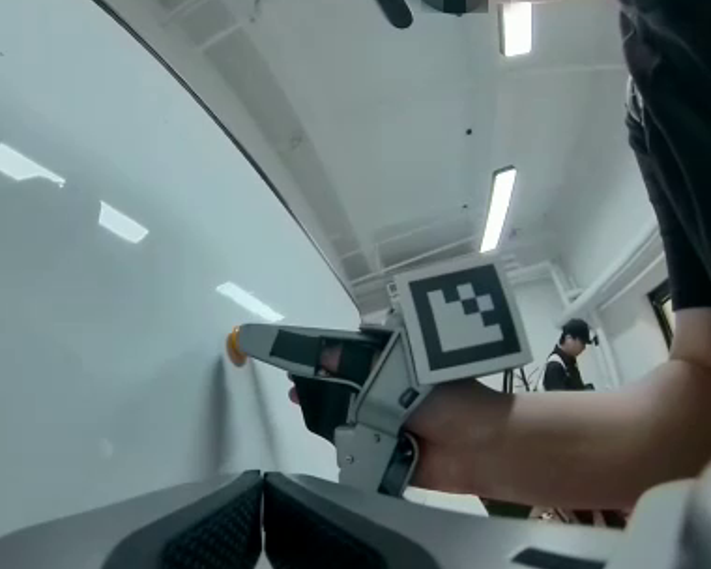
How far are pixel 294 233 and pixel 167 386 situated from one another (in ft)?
1.526

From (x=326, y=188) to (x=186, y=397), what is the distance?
2.739 m

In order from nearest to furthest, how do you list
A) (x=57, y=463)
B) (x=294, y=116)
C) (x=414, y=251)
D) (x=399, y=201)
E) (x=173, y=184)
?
(x=57, y=463) → (x=173, y=184) → (x=294, y=116) → (x=399, y=201) → (x=414, y=251)

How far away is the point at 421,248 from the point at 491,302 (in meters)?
3.695

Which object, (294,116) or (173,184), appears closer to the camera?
(173,184)

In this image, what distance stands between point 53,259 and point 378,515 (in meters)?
0.181

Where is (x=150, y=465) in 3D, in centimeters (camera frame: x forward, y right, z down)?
(10.6, -10.7, 9.9)

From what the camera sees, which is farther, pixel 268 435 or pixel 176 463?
pixel 268 435

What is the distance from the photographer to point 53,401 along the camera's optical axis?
0.069 metres

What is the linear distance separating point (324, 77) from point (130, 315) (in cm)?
228.6

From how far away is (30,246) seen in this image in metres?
0.080

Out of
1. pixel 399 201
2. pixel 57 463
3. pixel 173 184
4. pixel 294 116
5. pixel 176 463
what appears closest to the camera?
pixel 57 463

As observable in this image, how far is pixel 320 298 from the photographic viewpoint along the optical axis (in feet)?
1.983

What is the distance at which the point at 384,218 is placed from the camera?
3.179 metres

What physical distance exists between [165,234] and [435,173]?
3059 mm

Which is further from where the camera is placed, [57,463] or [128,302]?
[128,302]

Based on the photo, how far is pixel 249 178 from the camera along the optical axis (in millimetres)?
429

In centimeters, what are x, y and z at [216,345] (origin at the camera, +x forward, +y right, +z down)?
(20.5, -11.2, 4.8)

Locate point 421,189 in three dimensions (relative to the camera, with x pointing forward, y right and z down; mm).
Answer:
(3019, 700, -966)

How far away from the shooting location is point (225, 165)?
0.354 meters

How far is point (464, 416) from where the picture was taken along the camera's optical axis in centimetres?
16.1

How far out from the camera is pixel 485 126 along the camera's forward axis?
258.8 centimetres

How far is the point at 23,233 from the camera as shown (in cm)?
7.7
